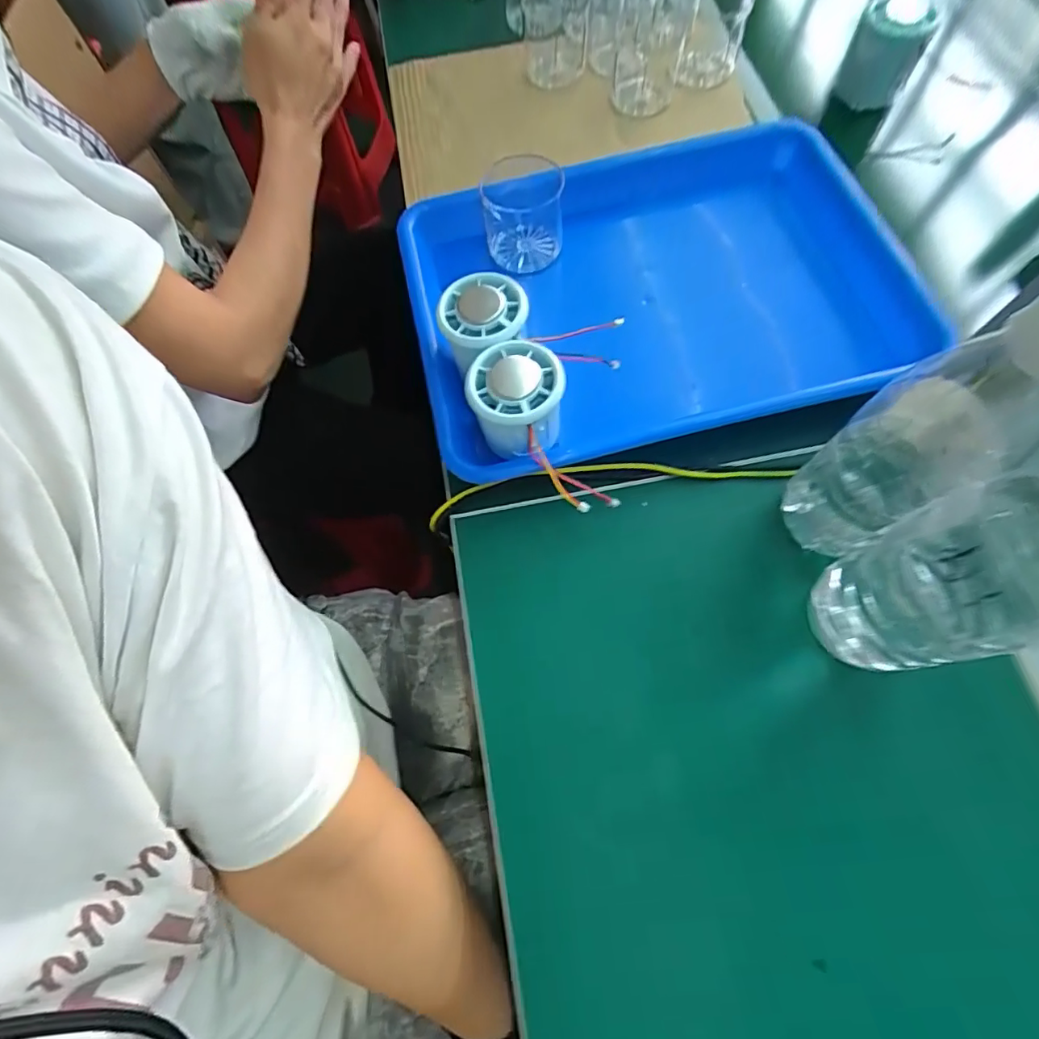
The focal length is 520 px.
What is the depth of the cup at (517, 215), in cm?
38.8
